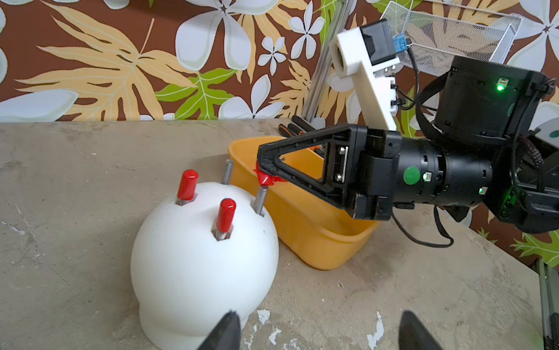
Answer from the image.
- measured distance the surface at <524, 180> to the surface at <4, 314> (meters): 0.427
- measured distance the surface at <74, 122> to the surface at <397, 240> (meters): 0.557
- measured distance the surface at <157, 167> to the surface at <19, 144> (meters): 0.157
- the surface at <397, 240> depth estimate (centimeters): 47.6
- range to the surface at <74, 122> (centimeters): 50.0
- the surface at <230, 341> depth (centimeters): 8.8
